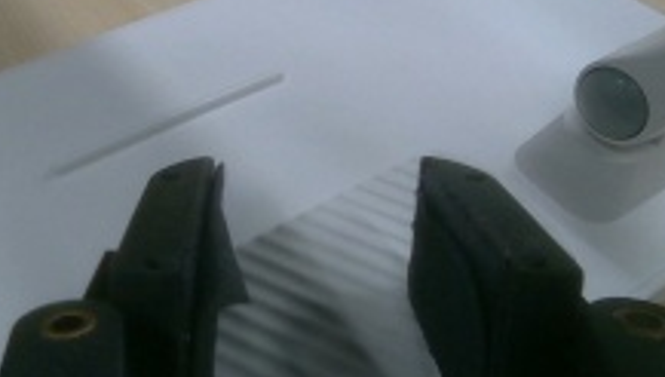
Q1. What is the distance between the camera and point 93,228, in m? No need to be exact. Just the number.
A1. 0.12

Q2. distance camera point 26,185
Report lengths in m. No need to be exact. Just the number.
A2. 0.13

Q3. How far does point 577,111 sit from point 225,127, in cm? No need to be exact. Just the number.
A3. 7

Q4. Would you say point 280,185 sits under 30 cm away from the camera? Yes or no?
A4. Yes.

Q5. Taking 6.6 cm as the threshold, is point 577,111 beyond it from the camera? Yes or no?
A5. Yes.

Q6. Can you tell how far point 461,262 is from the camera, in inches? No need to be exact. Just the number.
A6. 3

